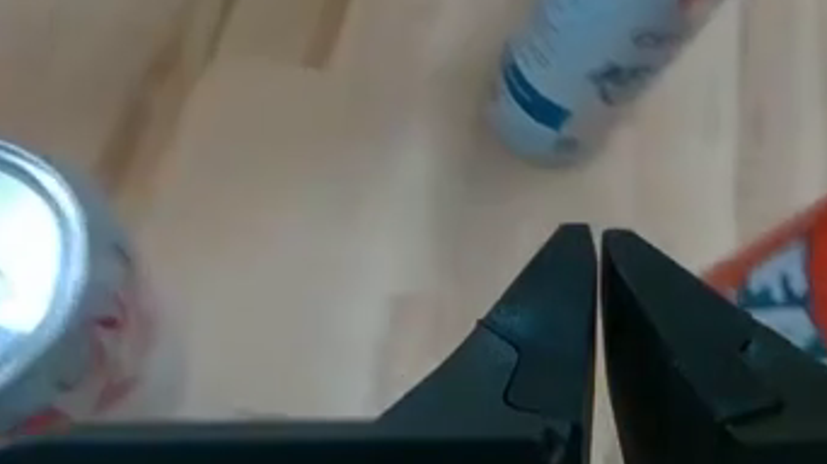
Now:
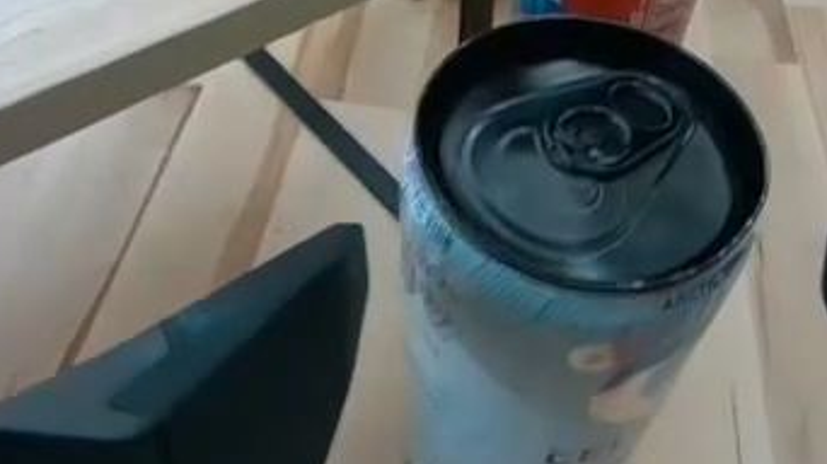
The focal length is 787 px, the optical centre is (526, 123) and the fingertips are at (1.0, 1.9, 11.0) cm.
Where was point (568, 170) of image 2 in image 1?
out of view
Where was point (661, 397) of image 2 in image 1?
[713, 5]
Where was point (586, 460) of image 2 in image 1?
[656, 47]
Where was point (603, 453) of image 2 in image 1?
[667, 44]
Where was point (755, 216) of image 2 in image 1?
out of view
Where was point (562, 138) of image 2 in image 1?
out of view
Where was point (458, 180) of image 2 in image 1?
out of view
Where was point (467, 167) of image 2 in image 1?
out of view
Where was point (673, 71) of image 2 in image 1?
out of view
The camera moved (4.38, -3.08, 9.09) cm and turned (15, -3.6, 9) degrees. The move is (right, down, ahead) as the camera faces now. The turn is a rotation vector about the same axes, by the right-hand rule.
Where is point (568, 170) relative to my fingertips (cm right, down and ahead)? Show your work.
Match in image 1: out of view, so can't triangulate
Depth ~ 11.6 cm
Right of the camera = (x - centre x) * depth / focal length = (568 - 526) * 11.6 / 787 = 0.6 cm
Down from the camera = (y - centre y) * depth / focal length = (170 - 123) * 11.6 / 787 = 0.7 cm
Offset = (right, down, depth) - fingertips = (0.6, 0.7, 11.6) - (1.0, 1.9, 11.0) = (-0.4, -1.2, 0.6) cm
Would the fingertips close on that exact spot? maybe
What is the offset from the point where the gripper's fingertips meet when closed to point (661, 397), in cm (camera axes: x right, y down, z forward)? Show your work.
Match in image 1: (713, 5)
Lens distortion: small
Without the rotation = (713, 5) rotated by (-15, 3.6, -9) degrees = (759, 179)
Disparity in y = 179 - 397 = -218 px
Pixels from centre = 179 - 123 = 56 px
Depth = (focal length * move down - pixels from centre * move ahead) / disparity = (787 * (-3.08) - 56 * 9.09) / (-218) = (-2423.96 - 509.04) / (-218) = -2933 / (-218) = 13.5 cm
Right of the camera = (x - centre x) * depth / focal length = (661 - 526) * 13.5 / 787 = 2.3 cm
Down from the camera = (y - centre y) * depth / focal length = (397 - 123) * 13.5 / 787 = 4.7 cm
Offset = (right, down, depth) - fingertips = (2.3, 4.7, 13.5) - (1.0, 1.9, 11.0) = (1.3, 2.8, 2.5) cm
Would the fingertips close on that exact spot? no
